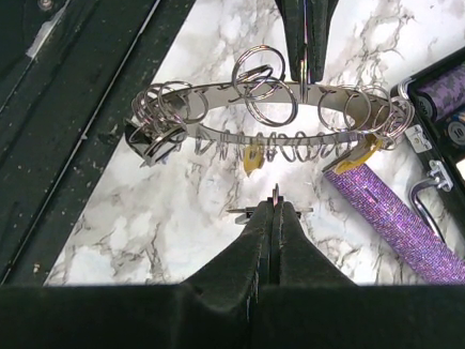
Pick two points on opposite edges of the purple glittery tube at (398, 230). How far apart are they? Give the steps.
Actual size ≈ 3.8 cm
Edge pixels: (387, 242), (415, 214)
Apparent size = √((415 - 387)² + (242 - 214)²) = 40 px
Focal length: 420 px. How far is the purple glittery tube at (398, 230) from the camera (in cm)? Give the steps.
Depth = focal length · actual size / apparent size = 420 · 3.8 / 40 = 39.9 cm
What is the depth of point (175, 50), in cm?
39.3
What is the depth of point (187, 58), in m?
0.396
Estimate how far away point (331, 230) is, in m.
0.412
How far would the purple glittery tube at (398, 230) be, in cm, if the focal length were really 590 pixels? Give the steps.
Depth = focal length · actual size / apparent size = 590 · 3.8 / 40 = 56.0 cm
